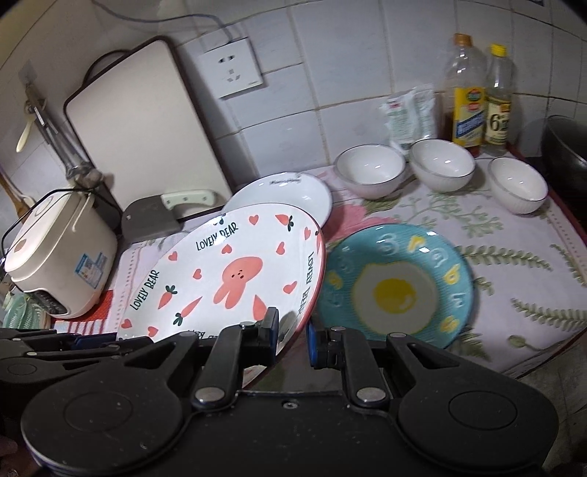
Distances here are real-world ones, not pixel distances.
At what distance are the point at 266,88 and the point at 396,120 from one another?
239 millimetres

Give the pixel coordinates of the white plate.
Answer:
[290, 196]

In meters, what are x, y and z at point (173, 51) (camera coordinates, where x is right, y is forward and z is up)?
(-0.193, 0.329, 0.336)

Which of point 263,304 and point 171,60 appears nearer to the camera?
point 263,304

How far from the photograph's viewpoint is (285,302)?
0.559ft

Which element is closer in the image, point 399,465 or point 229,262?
point 399,465

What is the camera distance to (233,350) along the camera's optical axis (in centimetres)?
7.9

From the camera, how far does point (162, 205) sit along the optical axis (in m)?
0.512

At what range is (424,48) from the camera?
34.0 centimetres

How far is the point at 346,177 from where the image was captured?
1.500 feet

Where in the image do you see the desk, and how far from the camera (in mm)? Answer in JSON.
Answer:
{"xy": [514, 257], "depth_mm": 307}

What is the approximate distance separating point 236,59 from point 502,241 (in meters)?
0.518

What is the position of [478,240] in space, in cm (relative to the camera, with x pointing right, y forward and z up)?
(28.8, 34.4, 2.2)

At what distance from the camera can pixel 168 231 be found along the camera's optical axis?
54.1cm

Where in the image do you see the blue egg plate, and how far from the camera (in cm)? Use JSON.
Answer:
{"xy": [396, 286], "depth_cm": 33.6}

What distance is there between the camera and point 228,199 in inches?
20.78

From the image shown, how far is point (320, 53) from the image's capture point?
0.366 meters

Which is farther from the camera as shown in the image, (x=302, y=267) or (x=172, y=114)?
(x=172, y=114)

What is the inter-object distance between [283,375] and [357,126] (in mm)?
453

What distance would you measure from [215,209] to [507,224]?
0.552 m
